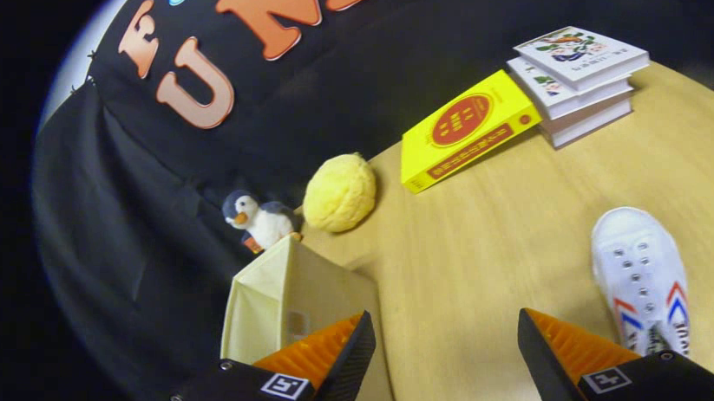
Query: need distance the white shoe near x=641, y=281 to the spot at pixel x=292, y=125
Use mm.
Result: 849 mm
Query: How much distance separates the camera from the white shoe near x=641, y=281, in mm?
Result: 133 mm
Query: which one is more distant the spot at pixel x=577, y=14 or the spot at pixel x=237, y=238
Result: The spot at pixel x=237, y=238
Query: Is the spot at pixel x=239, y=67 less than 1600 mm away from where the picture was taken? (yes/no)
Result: Yes
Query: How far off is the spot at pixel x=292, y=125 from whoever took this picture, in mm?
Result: 796 mm
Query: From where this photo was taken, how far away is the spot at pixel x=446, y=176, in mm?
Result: 474 mm
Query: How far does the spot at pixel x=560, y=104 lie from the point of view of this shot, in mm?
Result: 299 mm
